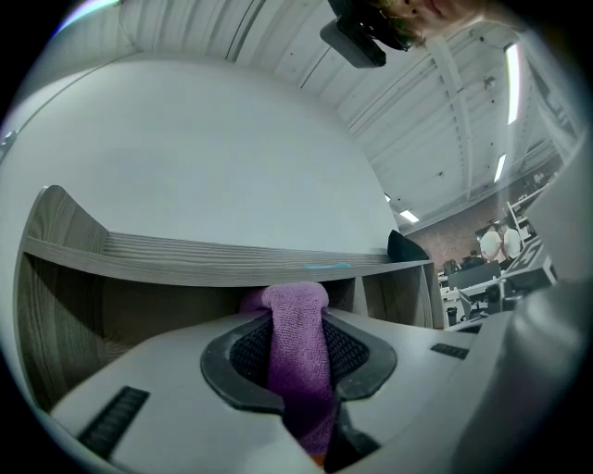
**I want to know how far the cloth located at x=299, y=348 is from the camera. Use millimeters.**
Approx. 88 millimeters

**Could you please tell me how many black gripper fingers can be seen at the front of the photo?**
There are two black gripper fingers.

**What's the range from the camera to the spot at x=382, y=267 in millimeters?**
Approx. 165 millimeters

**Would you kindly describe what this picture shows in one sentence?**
A fisheye view shows a black-fingered gripper with a purple cloth between its fingers, in front of a grey wood-grain shelf unit against a white wall, with part of a person's face at the top and a workspace in the background on the right.

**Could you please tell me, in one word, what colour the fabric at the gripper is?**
Purple

